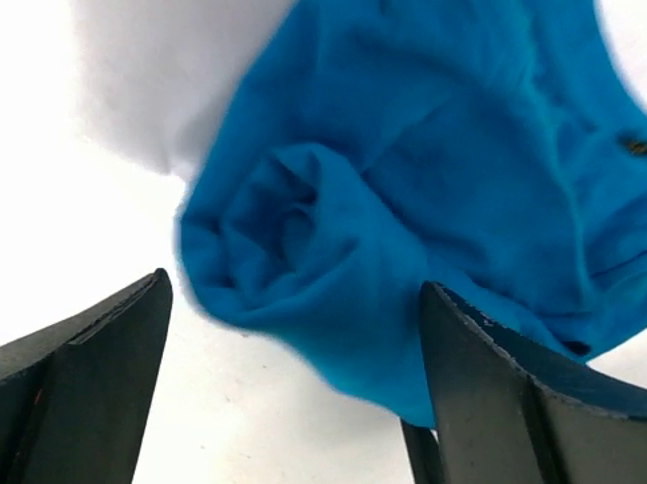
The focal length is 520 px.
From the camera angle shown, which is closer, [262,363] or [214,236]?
[214,236]

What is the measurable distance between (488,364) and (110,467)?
0.259 feet

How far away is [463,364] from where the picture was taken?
10.7cm

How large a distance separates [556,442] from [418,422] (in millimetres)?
158

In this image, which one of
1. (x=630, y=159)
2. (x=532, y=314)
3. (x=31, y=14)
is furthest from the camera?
(x=532, y=314)

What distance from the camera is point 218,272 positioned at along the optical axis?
15.9cm

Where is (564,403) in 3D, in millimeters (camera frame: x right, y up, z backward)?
(31, -20, -67)

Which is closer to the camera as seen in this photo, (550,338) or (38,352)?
(38,352)

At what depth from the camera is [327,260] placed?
0.152 m

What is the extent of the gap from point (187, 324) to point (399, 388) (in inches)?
3.46

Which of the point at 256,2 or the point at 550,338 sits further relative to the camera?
the point at 550,338

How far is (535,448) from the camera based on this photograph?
7.2 cm

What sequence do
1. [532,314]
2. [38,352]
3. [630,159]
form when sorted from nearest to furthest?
[38,352] → [630,159] → [532,314]

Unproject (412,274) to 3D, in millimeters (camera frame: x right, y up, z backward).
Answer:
(28, -10, -167)

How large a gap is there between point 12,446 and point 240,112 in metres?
0.108

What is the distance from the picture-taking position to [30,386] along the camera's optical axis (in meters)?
0.077

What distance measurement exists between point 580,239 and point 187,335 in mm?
168

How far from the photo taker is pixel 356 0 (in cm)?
14.4

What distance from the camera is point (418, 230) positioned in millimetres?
196

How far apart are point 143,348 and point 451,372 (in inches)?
2.85

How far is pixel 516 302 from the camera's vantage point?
9.12 inches

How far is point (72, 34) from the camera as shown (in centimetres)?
14.1

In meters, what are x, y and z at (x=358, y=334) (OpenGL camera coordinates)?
(0.010, -0.028, -0.159)
